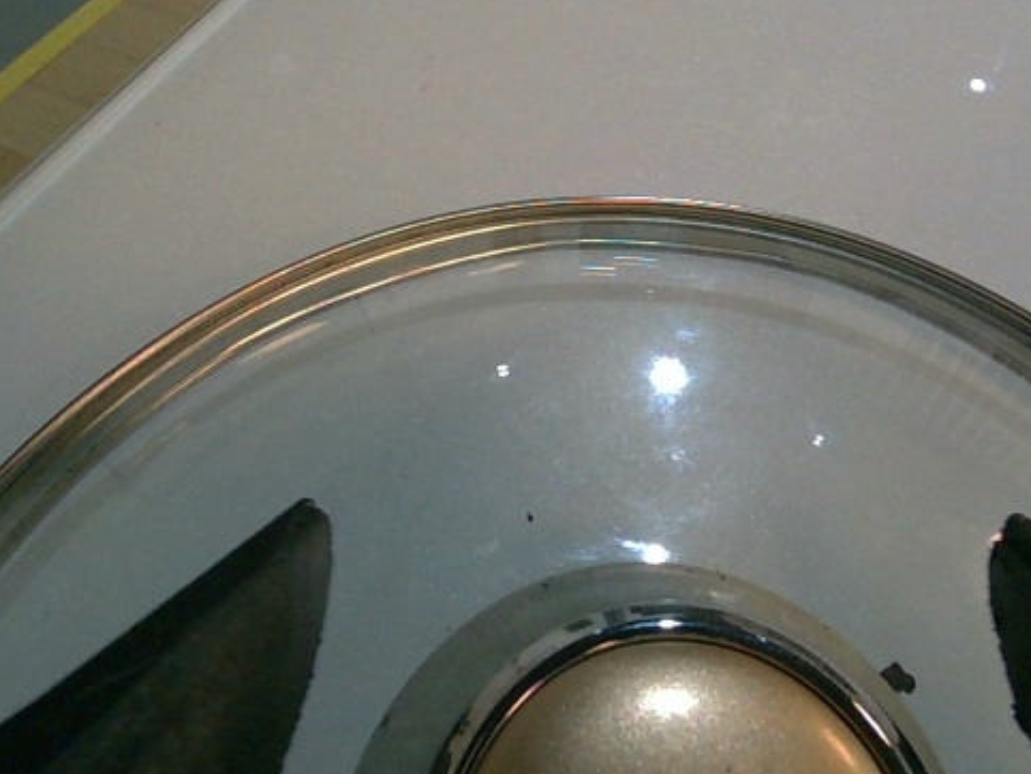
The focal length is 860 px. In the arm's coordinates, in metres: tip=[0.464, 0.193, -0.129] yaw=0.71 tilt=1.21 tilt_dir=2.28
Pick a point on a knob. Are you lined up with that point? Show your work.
Knob: pixel (689, 772)
Spot straight below the gripper: (624, 683)
Gap right in the picture ≈ 0.001 m
Gap up in the picture ≈ -0.028 m
Picture right, in the arm's axes = (cos(yaw), sin(yaw)) = (cos(0.71), sin(0.71)) = (0.758, 0.652)
Picture up, in the arm's axes = (-sin(yaw), cos(yaw)) = (-0.652, 0.758)
Move = gap right × picture right + gap up × picture up = 0.001 × (0.758, 0.652) + (-0.028) × (-0.652, 0.758) = (0.019, -0.021) m
New position = tip + move = (0.464, 0.193) + (0.019, -0.021) = (0.483, 0.172) m
Distance to move = √(0.019² + (-0.021)²) = 0.028 m
Lined up (within 0.02 m)? 0.028 ≥ 0.02, so no
